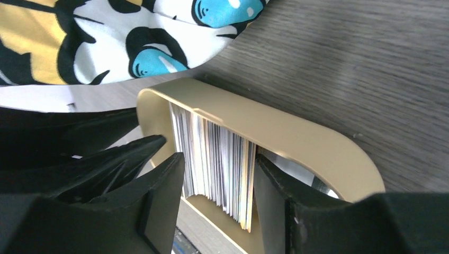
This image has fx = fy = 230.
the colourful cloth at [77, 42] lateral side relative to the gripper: left
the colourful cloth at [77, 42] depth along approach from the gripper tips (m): 0.008
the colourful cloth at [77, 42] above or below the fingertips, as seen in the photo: above
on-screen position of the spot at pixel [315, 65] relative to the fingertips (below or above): above
